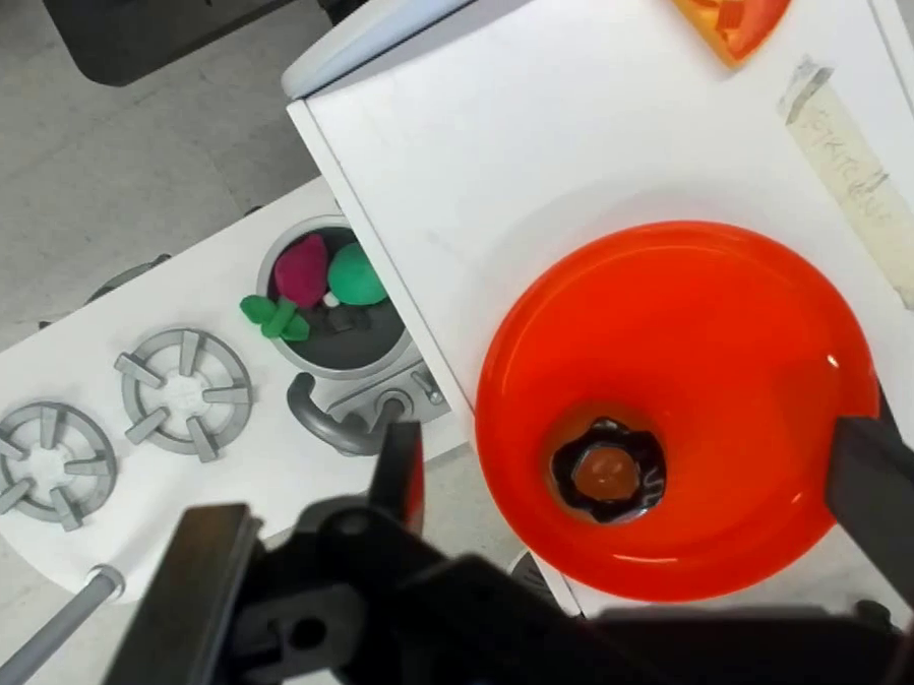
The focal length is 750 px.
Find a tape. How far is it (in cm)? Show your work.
Pixel: (864, 188)
Endpoints: (836, 201), (886, 172)
Span in the image = sqrt((886 - 836)^2 + (201 - 172)^2) = 58 px
True span: about 2.5 cm
Depth = focal length * true span / span in the image = 750 * 2.5 / 58 = 32.3 cm
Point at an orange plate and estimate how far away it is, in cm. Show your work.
Pixel: (728, 336)
Endpoints: (597, 588), (746, 230)
Span in the image = sqrt((746 - 597)^2 + (588 - 230)^2) = 388 px
True span: about 18.3 cm
Depth = focal length * true span / span in the image = 750 * 18.3 / 388 = 35.4 cm
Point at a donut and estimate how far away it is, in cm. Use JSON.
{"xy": [608, 472], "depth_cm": 34.5}
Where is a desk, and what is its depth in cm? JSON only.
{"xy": [545, 142], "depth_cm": 33.9}
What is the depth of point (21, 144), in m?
1.15
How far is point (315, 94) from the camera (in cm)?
33.9
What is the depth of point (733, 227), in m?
0.32
